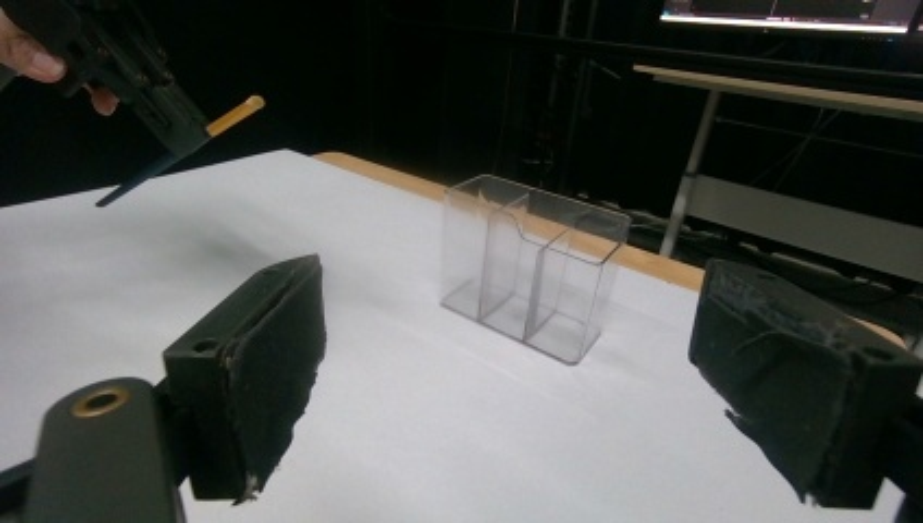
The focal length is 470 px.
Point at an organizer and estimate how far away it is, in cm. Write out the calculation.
Position in the image: (551, 227)
Edges: (502, 333), (543, 193)
Size in the image = sqrt((543 - 502)^2 + (333 - 193)^2) = 146 px
Real size: about 11.4 cm
Distance from the camera = focal length * real size / size in the image = 470 * 11.4 / 146 = 36.7 cm
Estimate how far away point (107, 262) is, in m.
0.423
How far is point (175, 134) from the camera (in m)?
0.307
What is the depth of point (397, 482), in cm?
25.4
